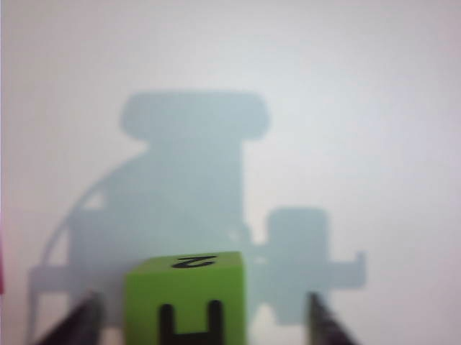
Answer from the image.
would 2 inches of forward travel leave the gripper short of the lime green block
A: Yes
B: No
B
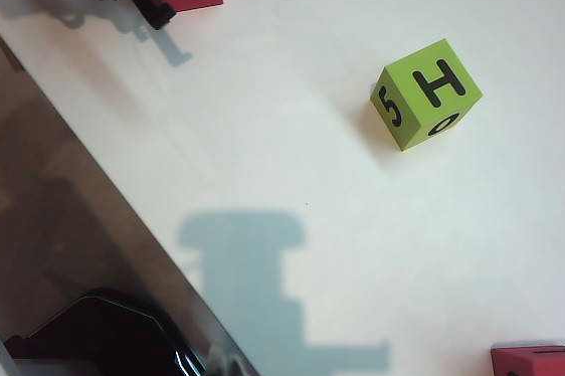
would 20 inches of forward travel leave the gripper short of the green block
A: Yes
B: No
B
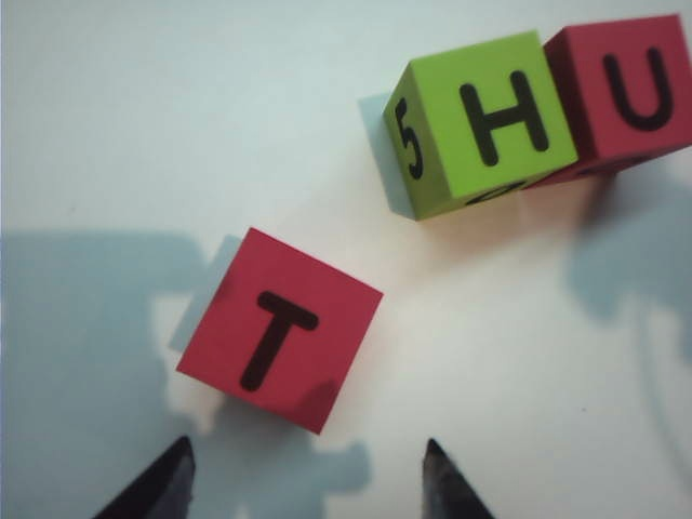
would 5 inches of forward travel leave the gripper short of the red block located at (x=277, y=337)
A: No
B: Yes
A
